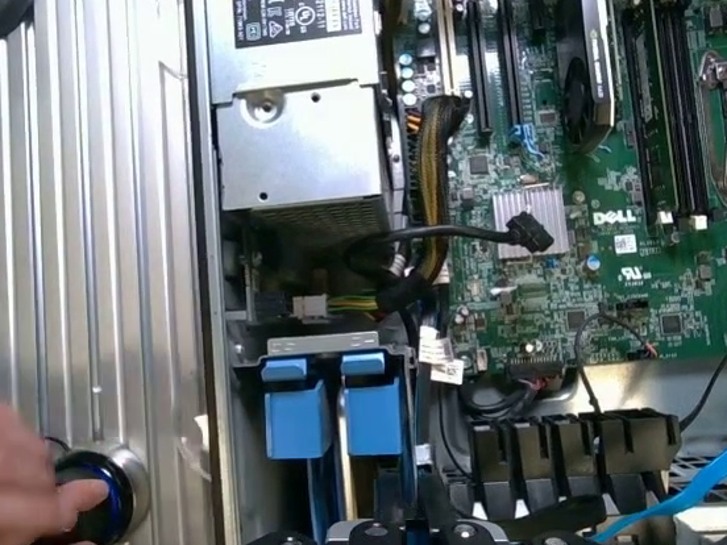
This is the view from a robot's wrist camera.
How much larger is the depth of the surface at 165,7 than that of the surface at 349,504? 20.4 cm
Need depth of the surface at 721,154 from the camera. 33.2 cm
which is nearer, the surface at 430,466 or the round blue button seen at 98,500 the surface at 430,466
